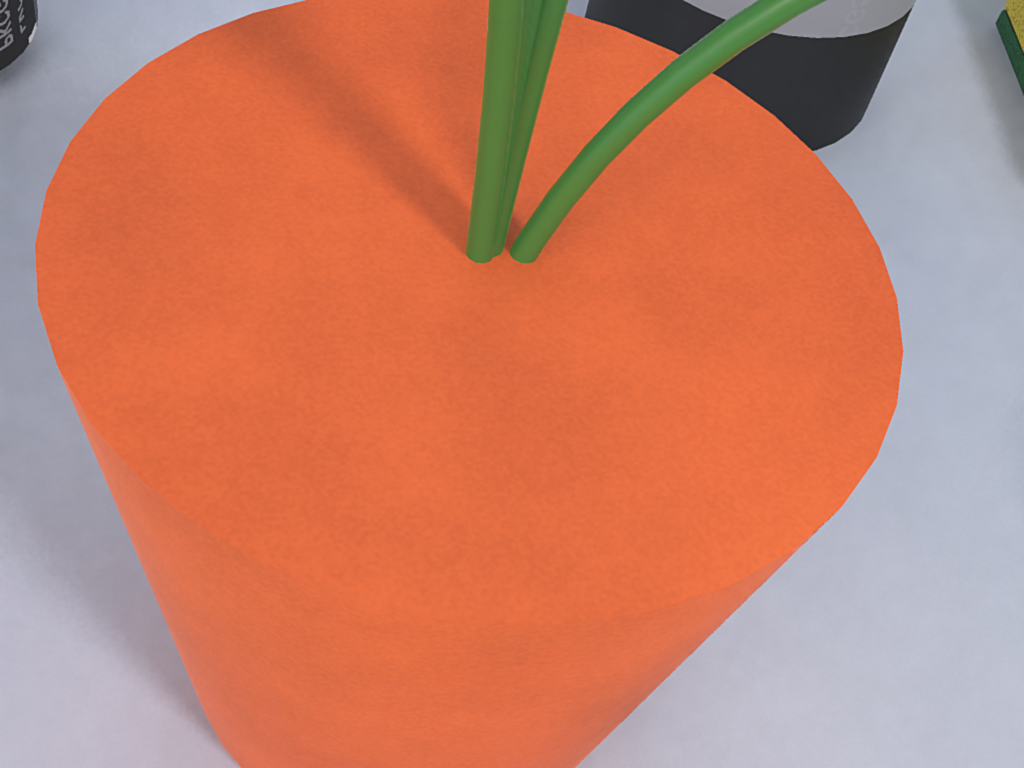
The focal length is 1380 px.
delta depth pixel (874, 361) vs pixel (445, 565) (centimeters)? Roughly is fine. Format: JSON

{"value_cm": 3}

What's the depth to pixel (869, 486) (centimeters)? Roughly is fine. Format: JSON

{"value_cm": 31}

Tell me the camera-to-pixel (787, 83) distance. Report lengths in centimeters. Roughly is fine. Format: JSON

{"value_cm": 36}

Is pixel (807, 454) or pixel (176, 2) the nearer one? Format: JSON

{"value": "pixel (807, 454)"}

